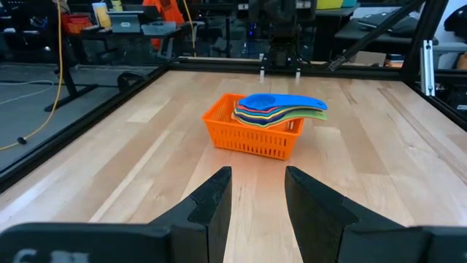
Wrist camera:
Query: Sideways, where's the orange basket located at 270,142 compared to the fingertips? Measure in meters.
Result: Approximately 0.040 metres to the right.
Query: What's the range from the camera to the orange basket located at 270,142? Measure in meters.
Result: Somewhere near 0.351 metres.
